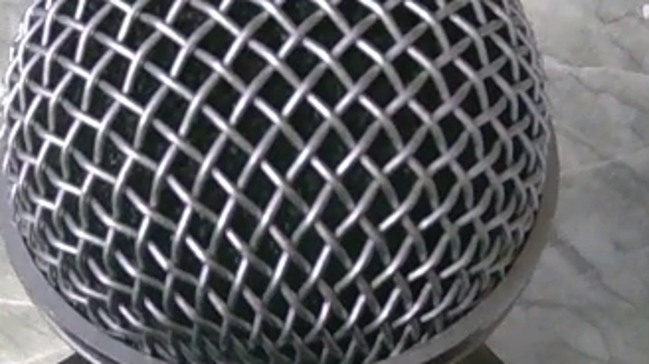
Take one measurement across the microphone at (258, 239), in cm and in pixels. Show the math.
Physical span: about 5.2 cm
Endpoints: (2, 122), (482, 342)
Span in the image = sqrt((482 - 2)^2 + (342 - 122)^2) = 528 px
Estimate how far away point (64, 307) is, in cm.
8.4
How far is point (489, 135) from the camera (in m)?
0.08
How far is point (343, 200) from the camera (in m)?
0.07
